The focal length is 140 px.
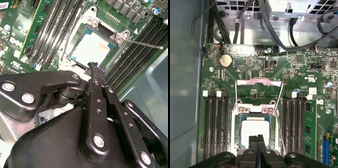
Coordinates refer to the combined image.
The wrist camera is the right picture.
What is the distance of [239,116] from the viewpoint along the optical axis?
220 mm

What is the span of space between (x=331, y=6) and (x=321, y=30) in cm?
4.2

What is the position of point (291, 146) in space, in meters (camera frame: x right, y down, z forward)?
(0.060, 0.100, 0.221)

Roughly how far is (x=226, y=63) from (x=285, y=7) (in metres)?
0.12

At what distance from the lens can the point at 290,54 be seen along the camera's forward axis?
23.6 centimetres

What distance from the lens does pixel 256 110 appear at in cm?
21.9

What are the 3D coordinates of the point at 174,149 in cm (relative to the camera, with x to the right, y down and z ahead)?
(-8.8, 7.3, 14.9)

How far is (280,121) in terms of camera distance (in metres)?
0.22

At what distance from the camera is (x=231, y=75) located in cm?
22.7

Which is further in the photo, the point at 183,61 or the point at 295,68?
the point at 295,68

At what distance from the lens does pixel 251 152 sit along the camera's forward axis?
10.9 cm

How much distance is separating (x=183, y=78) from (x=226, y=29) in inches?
4.91

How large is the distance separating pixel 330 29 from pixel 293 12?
0.14 m

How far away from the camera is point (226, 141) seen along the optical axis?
216 mm

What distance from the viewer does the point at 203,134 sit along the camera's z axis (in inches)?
8.36

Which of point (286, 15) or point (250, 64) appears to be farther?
point (250, 64)
